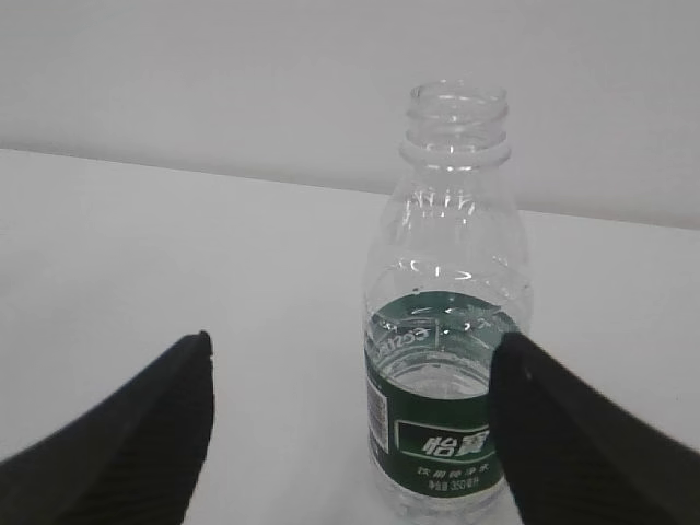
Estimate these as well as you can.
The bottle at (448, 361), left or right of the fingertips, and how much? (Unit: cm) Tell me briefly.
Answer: From here, 3.5 cm to the right.
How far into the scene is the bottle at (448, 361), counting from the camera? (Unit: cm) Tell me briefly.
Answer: 18.3 cm, roughly.
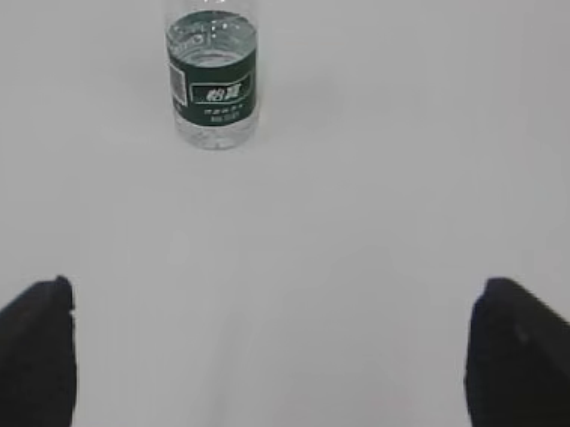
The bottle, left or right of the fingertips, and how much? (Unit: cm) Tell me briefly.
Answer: From here, 3.0 cm to the left.
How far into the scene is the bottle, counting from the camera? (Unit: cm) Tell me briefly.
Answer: 45.5 cm, roughly.
